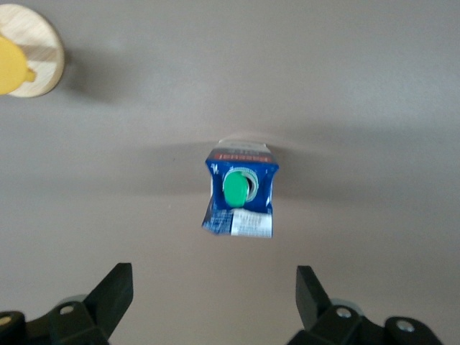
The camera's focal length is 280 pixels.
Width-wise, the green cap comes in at two centimetres.
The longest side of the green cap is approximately three centimetres.
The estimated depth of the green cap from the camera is twenty-five centimetres.
